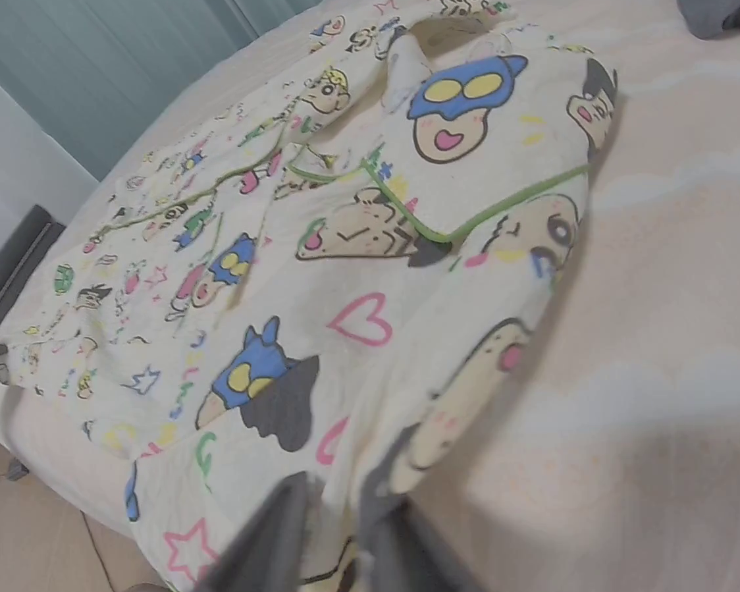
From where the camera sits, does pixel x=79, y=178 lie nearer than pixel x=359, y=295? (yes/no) No
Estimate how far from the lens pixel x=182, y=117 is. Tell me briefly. 69.1 centimeters from the camera.
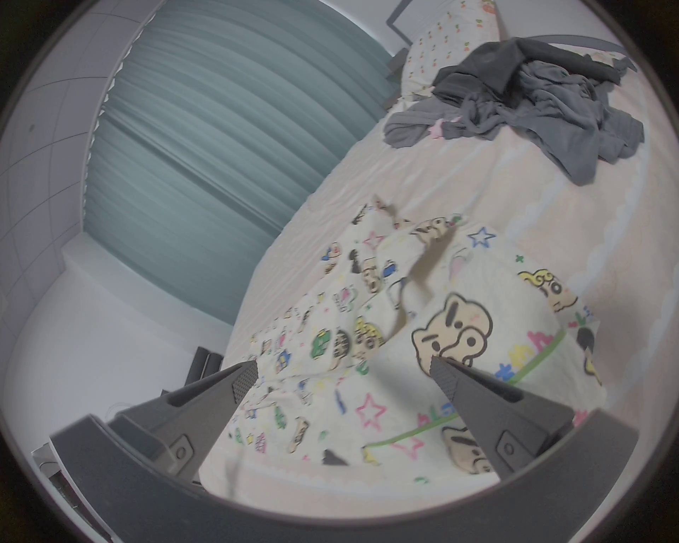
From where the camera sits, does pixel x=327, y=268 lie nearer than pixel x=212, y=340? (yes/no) Yes
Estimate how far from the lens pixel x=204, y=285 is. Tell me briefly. 180.7 centimeters from the camera.
